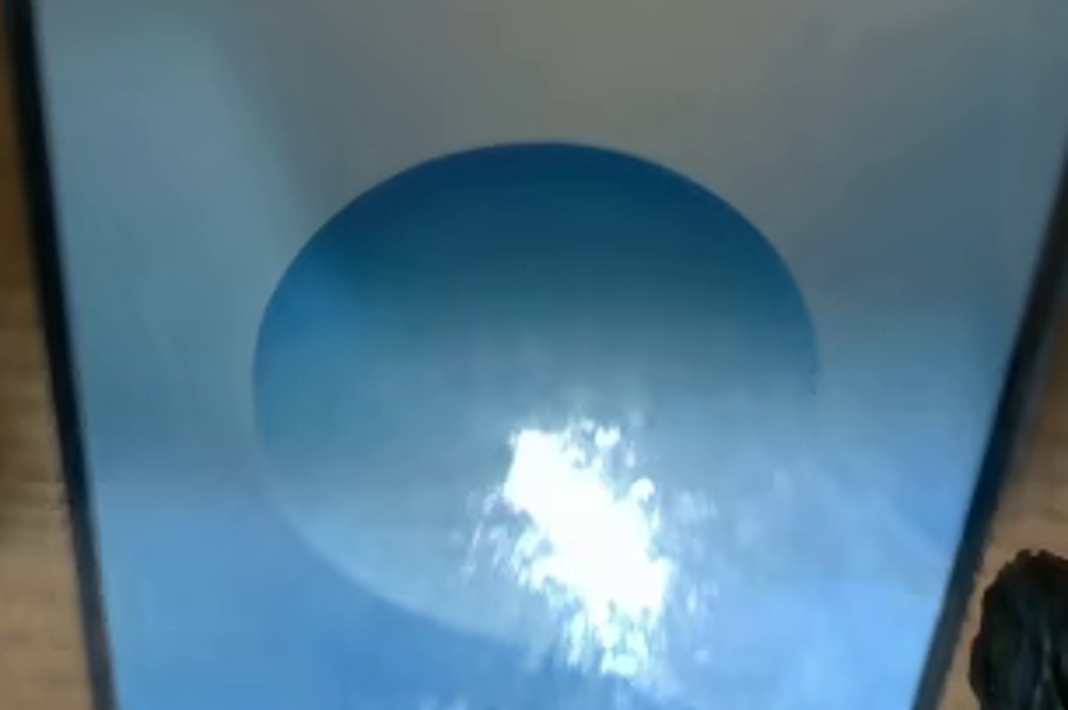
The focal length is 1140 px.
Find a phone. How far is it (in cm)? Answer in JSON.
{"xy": [572, 26], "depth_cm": 7.6}
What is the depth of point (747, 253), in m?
0.082
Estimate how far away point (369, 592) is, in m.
0.095
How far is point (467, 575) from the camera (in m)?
0.094
